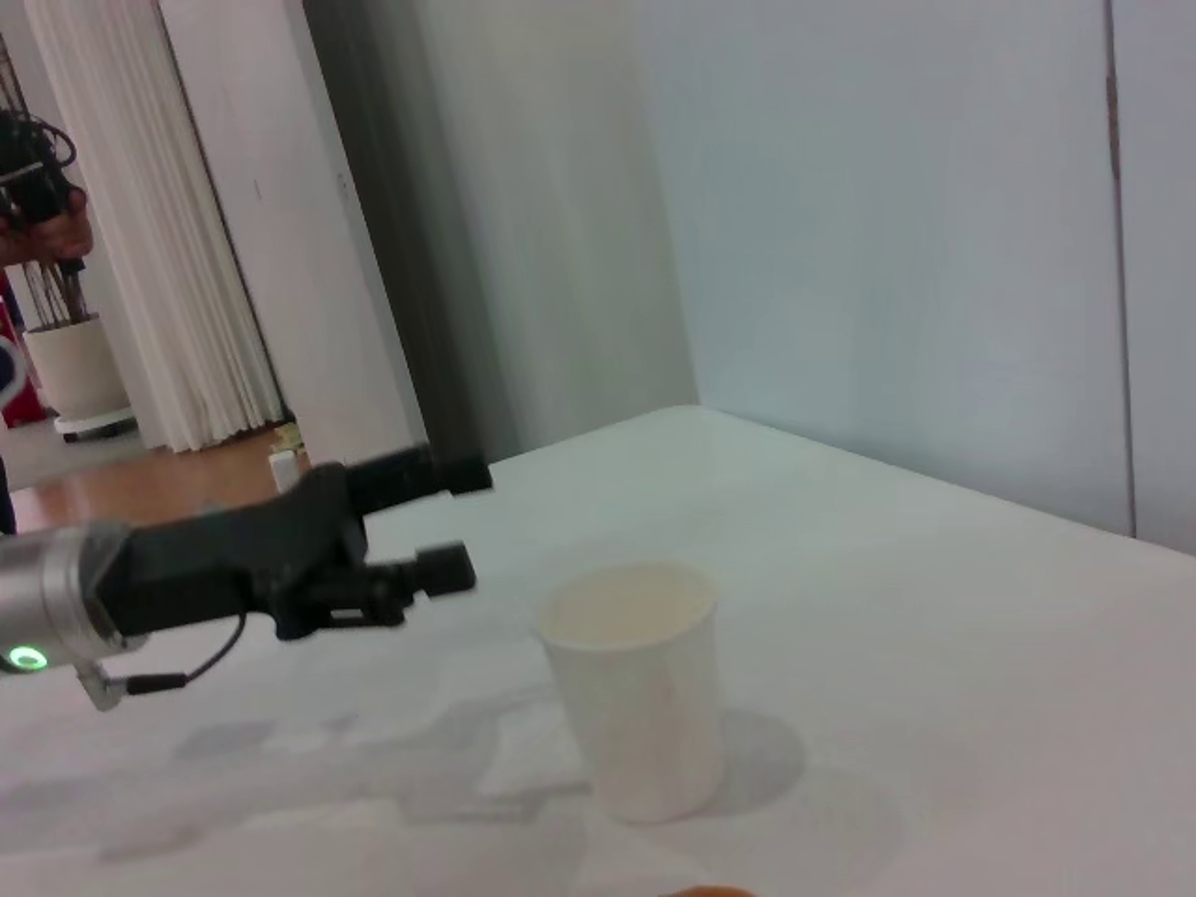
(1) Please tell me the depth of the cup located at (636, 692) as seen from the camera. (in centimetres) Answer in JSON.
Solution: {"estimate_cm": 40.3}
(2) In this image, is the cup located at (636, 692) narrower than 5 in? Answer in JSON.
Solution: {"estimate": true}
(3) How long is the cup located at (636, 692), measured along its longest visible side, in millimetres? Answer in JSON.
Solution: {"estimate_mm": 97}
